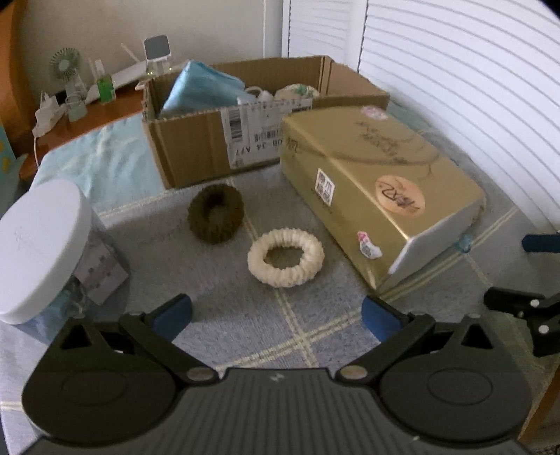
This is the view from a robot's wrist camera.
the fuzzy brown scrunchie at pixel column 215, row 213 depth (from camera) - 0.187 m
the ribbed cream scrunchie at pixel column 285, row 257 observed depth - 0.173 m
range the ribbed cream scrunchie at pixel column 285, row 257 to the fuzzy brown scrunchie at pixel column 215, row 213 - 0.061 m
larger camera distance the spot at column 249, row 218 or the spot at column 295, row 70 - the spot at column 295, row 70
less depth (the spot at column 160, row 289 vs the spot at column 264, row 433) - the spot at column 264, row 433
